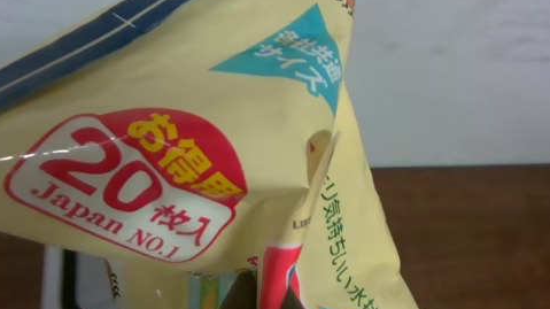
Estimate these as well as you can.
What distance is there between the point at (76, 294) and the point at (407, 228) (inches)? approx. 9.0 in
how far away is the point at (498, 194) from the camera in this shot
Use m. approx. 0.325 m
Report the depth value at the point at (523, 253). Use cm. approx. 29.1 cm
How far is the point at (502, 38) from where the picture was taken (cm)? approx. 22.8 cm
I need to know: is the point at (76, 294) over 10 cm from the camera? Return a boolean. true
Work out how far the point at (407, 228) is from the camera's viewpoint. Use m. approx. 0.288 m
